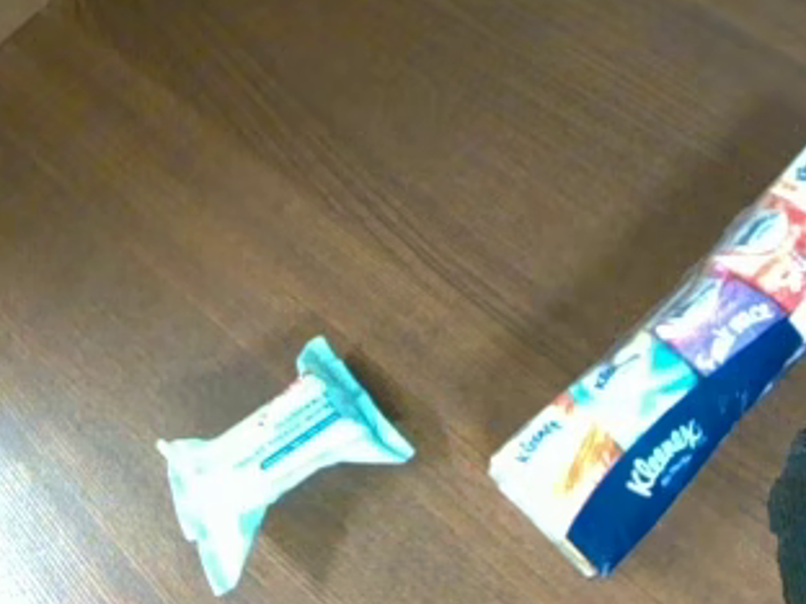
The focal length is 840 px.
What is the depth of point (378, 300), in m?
0.513
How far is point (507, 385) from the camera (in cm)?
48.2
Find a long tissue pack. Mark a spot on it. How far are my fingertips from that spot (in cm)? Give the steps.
Where the fingertips would meet: pixel (360, 481), depth: about 9.5 cm
Long tissue pack: pixel (605, 455), depth: about 40.3 cm
Forward = object depth - fingertip depth = 40.3 - 9.5 = 30.8 cm
Right of the fingertips: about 11.5 cm
Down from the fingertips: about 9.7 cm
Straight-line distance = sqrt(forward^2 + right^2 + down^2) = sqrt(30.8^2 + 11.5^2 + 9.7^2) = 34.3 cm
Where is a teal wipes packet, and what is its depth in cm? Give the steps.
Position in the image: (319, 427)
Opposite edges: (182, 525), (365, 391)
Size in pixels = sqrt((365 - 182)^2 + (525 - 391)^2) = 227 px
True size: about 11.7 cm
Distance = focal length * true size / size in pixels = 840 * 11.7 / 227 = 43.3 cm
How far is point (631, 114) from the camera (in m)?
0.550
